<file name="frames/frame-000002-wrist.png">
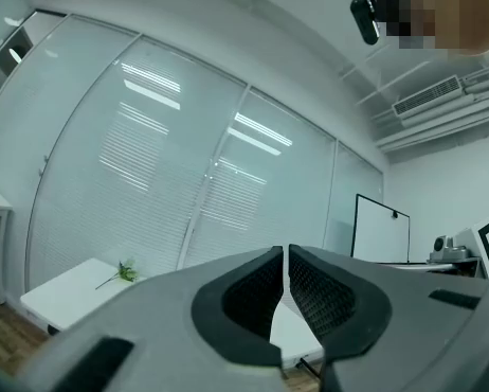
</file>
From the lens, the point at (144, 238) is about 936 millimetres away.
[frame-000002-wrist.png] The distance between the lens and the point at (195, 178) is 1049 millimetres.
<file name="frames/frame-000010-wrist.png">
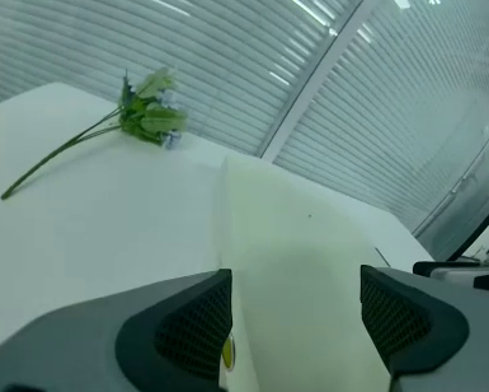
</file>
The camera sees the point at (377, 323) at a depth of 64 millimetres.
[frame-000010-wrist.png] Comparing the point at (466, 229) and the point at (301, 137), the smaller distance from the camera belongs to the point at (301, 137).
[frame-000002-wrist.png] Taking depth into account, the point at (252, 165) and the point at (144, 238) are 866 millimetres apart.
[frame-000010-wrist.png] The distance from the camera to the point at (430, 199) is 722 millimetres.
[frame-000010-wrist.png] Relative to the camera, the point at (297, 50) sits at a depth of 338 millimetres.
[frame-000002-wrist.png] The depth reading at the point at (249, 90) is 1184 millimetres.
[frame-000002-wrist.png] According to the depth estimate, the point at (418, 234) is 1284 millimetres from the camera.
